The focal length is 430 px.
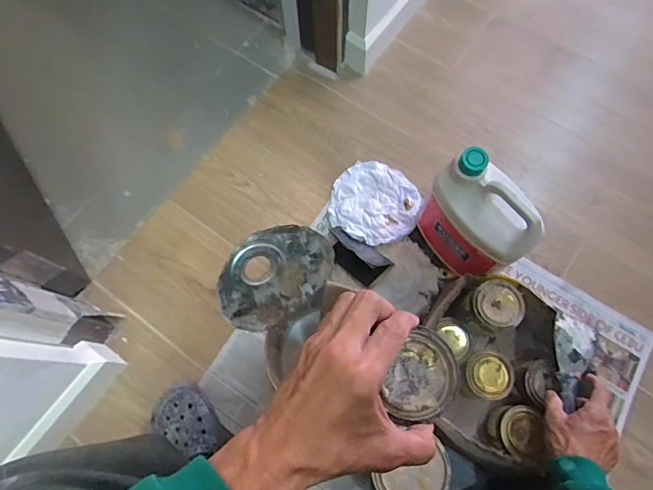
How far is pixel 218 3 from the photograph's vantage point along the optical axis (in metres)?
1.047

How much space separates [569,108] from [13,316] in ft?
3.924

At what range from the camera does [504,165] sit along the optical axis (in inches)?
36.31

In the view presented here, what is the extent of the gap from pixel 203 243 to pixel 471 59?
2.401 ft

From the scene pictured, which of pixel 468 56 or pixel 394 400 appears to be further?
pixel 468 56

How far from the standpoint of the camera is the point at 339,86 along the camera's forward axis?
0.973 metres

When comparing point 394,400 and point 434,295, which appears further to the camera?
point 434,295

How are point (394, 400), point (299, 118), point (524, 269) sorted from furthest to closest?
point (299, 118) > point (524, 269) > point (394, 400)

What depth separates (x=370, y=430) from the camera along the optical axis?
0.286m

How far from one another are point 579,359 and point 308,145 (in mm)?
621

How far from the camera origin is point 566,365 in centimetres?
65.9

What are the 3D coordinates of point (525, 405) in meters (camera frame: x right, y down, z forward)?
(0.309, 0.248, 0.683)

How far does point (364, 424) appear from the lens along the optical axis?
283mm

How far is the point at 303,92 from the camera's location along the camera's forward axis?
934 millimetres

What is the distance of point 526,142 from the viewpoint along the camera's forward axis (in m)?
0.986

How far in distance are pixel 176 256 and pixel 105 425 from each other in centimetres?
30.3

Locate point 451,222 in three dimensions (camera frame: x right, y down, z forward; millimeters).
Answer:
(201, -37, 690)

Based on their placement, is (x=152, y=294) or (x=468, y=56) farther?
(x=468, y=56)

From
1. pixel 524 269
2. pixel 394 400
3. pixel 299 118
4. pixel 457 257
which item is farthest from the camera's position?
pixel 299 118

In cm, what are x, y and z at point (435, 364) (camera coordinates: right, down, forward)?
(8.4, 9.1, 33.6)

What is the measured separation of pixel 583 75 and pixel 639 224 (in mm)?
374

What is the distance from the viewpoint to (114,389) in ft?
2.542

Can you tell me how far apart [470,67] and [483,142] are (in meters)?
0.191
